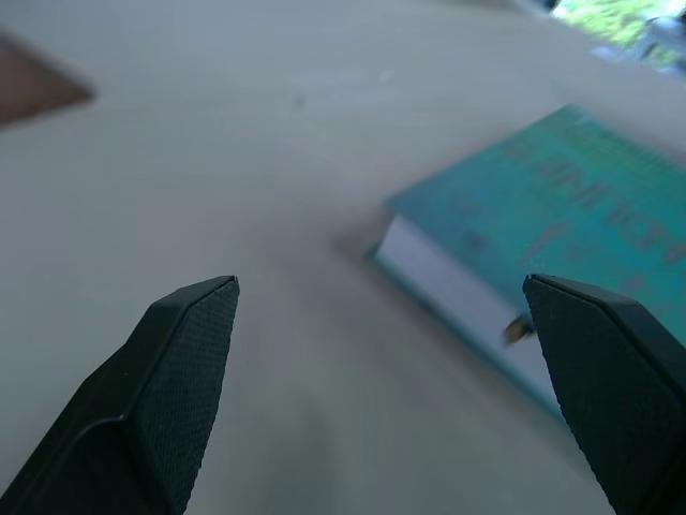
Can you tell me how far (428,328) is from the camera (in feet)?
0.558

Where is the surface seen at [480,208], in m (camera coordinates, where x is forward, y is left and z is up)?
(0.188, -0.061, 0.023)

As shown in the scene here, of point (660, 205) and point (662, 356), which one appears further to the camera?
point (660, 205)

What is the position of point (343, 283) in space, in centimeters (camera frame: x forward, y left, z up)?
(17.5, 0.0, -1.0)

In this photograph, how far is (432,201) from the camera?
184mm

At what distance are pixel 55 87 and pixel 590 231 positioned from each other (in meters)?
0.272

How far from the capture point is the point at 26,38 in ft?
0.790

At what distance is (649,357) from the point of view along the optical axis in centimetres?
6.2

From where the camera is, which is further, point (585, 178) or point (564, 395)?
point (585, 178)

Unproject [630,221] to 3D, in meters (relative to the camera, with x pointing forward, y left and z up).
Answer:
(0.214, -0.147, 0.019)

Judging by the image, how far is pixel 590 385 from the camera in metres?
0.075

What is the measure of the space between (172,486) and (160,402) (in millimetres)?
14

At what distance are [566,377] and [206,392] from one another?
0.069 m

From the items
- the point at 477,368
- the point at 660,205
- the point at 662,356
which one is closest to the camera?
the point at 662,356

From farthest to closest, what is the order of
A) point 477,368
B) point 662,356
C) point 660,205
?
1. point 660,205
2. point 477,368
3. point 662,356

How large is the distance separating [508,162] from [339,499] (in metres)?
0.185

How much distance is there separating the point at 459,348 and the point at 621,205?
133 millimetres

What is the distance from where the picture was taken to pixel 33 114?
19.3cm

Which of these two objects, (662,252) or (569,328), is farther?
(662,252)

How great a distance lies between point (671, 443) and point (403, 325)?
112 millimetres

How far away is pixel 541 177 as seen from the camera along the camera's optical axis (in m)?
0.224

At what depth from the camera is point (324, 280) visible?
17.2 centimetres

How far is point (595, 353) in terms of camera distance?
2.89 inches
